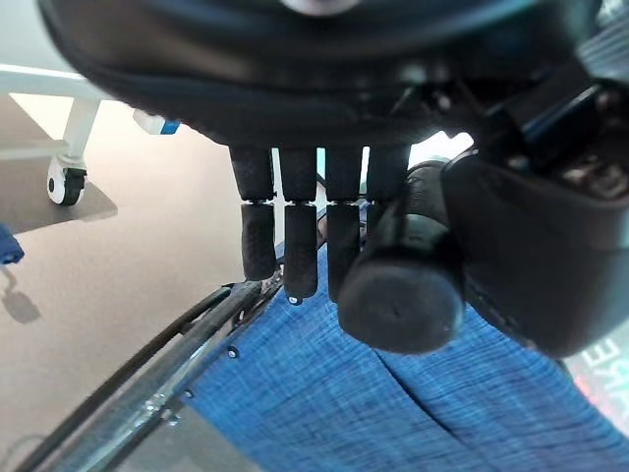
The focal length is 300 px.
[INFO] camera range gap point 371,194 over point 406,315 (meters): 0.043
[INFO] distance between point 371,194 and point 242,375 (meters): 0.341
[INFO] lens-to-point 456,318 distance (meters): 0.059
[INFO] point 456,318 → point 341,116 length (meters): 0.046
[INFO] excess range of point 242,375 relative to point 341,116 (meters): 0.310
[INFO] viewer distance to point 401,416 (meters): 0.277
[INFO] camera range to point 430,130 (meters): 0.062
